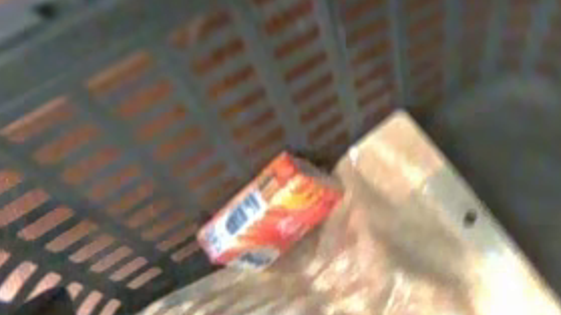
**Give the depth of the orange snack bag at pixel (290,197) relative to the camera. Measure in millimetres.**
362 mm

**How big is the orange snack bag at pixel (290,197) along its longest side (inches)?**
3.0 in

